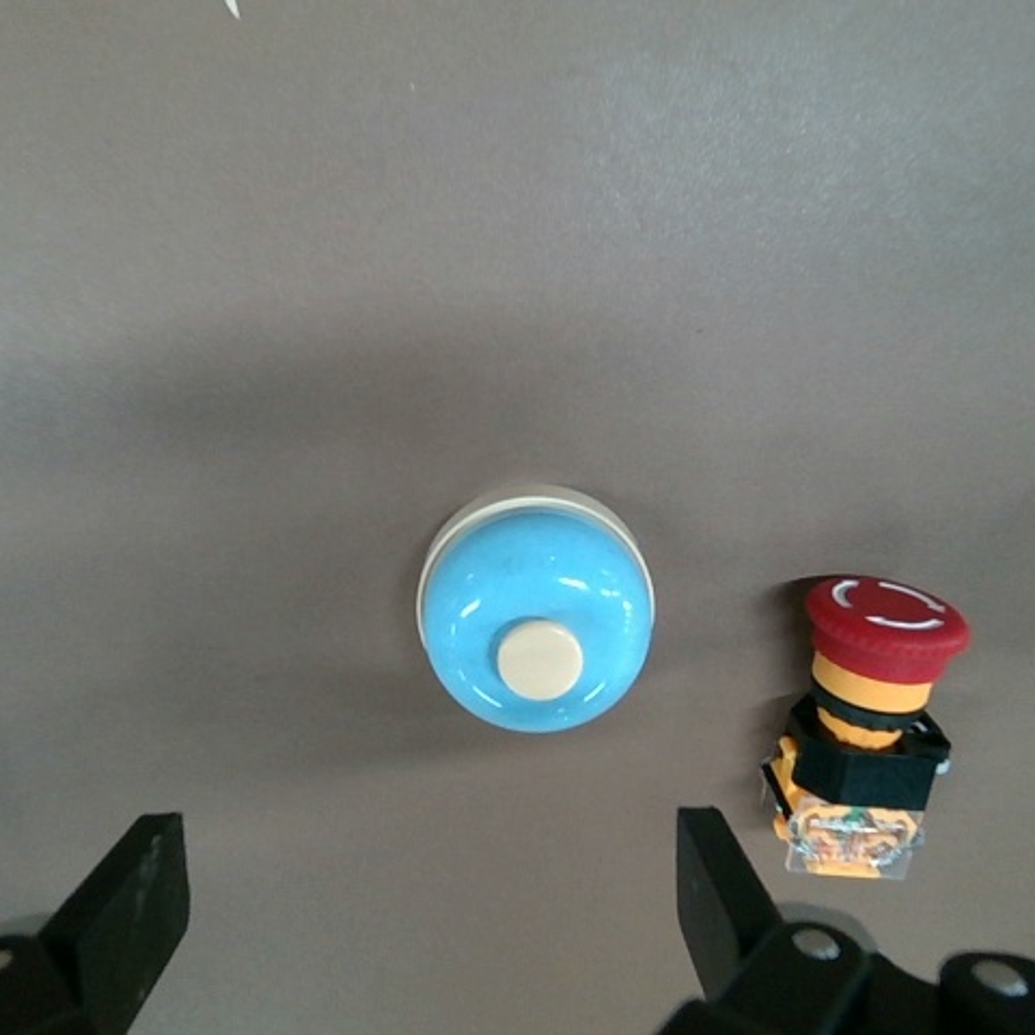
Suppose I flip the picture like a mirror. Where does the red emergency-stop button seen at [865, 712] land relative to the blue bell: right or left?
left
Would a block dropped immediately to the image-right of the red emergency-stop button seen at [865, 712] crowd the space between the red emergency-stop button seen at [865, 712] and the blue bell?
no
